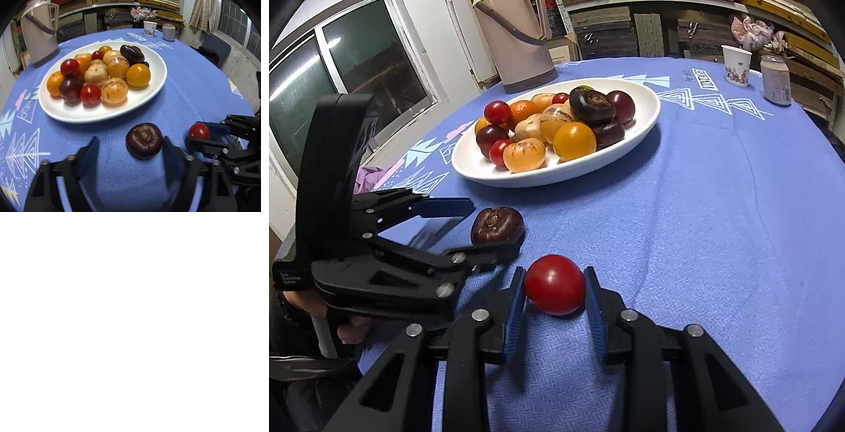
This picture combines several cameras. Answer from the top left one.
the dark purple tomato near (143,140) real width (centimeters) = 4
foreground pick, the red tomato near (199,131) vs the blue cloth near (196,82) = red tomato
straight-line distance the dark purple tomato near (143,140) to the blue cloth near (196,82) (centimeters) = 20
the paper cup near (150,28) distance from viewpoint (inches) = 15
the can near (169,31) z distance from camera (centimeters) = 34
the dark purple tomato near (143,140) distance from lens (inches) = 4
